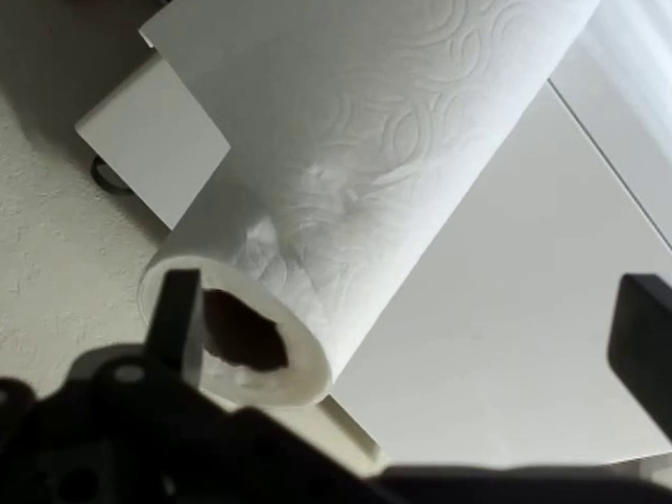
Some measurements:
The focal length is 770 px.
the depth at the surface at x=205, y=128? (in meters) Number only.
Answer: 0.604
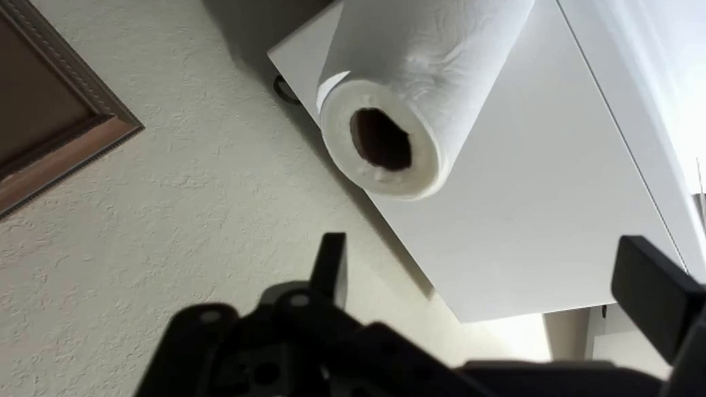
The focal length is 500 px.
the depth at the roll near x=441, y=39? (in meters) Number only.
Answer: 0.309
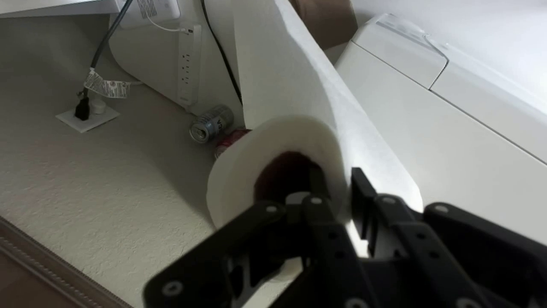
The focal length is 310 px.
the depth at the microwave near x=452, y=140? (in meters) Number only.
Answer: 0.363
